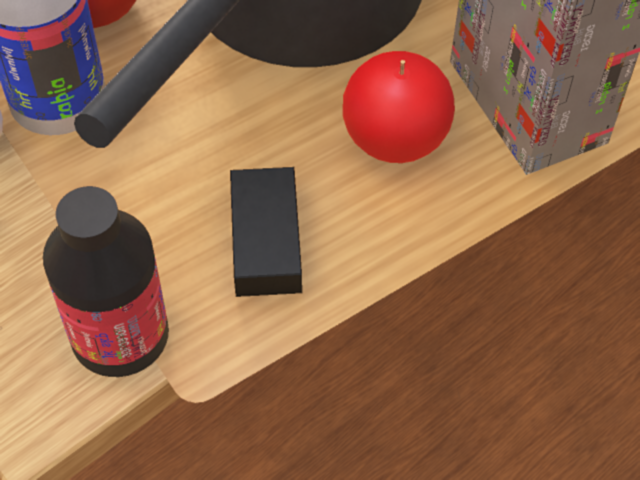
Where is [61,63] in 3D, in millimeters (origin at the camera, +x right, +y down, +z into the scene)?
(-153, -104, 722)

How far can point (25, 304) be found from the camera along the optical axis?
27.81 inches

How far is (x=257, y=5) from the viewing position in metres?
0.76

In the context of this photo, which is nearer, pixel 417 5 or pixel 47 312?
pixel 47 312

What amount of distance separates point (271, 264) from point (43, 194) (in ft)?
0.51

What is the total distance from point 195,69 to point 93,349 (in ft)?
0.75

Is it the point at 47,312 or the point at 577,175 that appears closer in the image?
the point at 47,312

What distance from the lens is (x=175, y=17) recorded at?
68.4 cm

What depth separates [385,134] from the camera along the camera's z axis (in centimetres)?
72.0

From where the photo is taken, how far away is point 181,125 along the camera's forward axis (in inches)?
30.62

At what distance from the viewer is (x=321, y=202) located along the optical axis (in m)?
0.75

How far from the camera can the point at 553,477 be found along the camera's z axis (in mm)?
1311

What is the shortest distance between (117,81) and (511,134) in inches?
9.98

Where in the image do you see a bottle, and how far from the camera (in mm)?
(105, 284), 606 mm

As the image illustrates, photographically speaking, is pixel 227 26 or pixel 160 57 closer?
pixel 160 57

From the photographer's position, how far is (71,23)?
70.5 cm

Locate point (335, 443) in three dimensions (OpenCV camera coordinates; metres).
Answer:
(0.017, 0.222, 1.330)

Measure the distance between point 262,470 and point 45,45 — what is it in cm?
71.3
